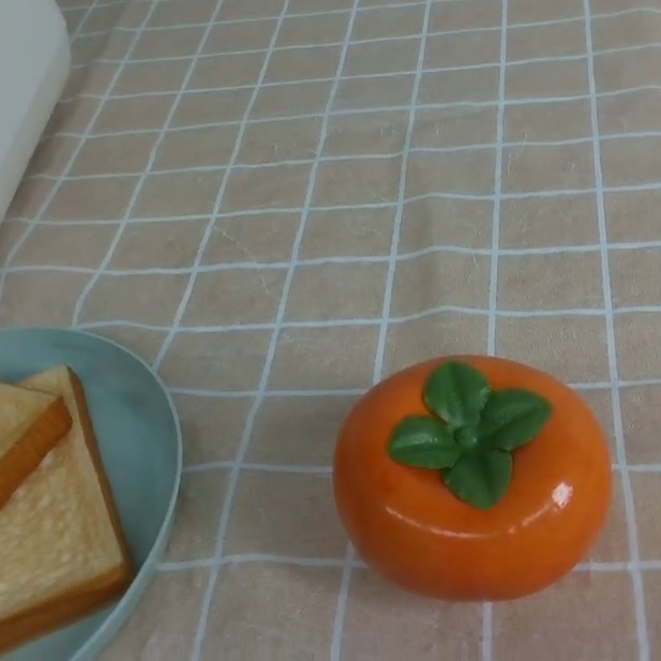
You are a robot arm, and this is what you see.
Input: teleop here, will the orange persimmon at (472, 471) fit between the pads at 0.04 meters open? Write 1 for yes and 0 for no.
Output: 0
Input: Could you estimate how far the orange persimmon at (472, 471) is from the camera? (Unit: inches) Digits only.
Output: 11.6
